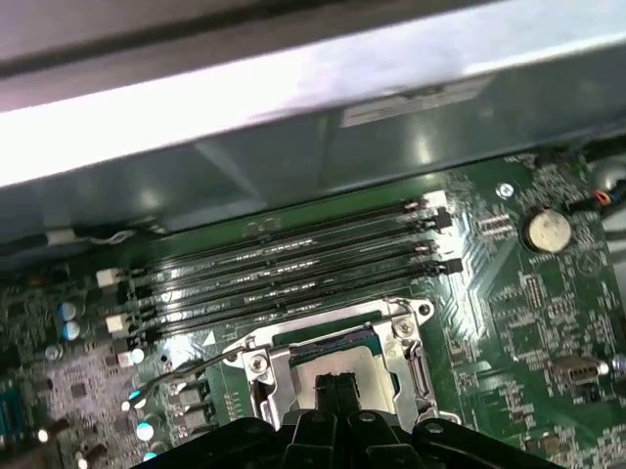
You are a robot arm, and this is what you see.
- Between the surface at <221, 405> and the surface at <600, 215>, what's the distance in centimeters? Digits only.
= 20.6
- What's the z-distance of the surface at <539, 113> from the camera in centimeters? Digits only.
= 12.0
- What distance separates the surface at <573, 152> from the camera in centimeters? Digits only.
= 18.4
